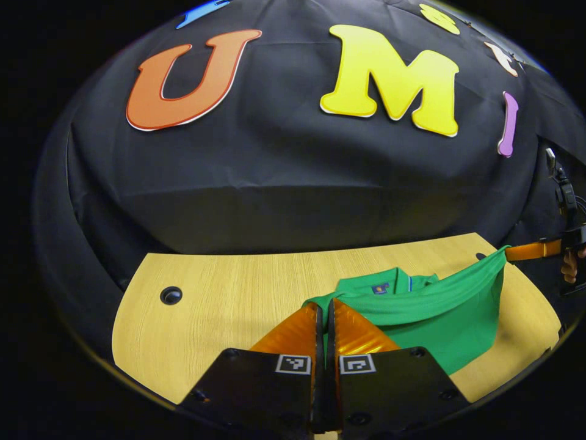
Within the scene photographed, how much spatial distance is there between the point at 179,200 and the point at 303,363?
0.388 metres

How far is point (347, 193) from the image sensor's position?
1.213 feet

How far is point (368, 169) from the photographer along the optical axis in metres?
0.346

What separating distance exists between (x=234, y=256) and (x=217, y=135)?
279mm

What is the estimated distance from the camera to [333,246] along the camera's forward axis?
0.442 meters

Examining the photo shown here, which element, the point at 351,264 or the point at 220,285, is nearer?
the point at 220,285

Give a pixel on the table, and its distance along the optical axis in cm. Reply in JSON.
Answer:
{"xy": [232, 288], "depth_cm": 33.1}

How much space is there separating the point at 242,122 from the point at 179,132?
12.8 centimetres

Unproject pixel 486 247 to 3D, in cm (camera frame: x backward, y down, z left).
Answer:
(-39.0, 10.3, -61.4)

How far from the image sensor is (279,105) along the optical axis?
0.285 meters

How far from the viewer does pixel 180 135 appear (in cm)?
29.2

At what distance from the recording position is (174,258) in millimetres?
390

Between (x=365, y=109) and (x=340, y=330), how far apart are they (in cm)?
37.5

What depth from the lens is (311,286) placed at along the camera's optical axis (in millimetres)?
337

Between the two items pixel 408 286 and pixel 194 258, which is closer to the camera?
pixel 408 286

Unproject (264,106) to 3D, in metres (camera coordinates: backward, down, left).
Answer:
(-0.285, -0.223, 0.060)

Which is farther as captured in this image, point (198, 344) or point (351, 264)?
point (351, 264)

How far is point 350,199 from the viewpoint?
378 millimetres

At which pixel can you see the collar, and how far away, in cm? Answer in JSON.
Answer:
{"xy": [389, 284], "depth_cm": 32.5}

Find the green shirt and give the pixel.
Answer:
(440, 315)
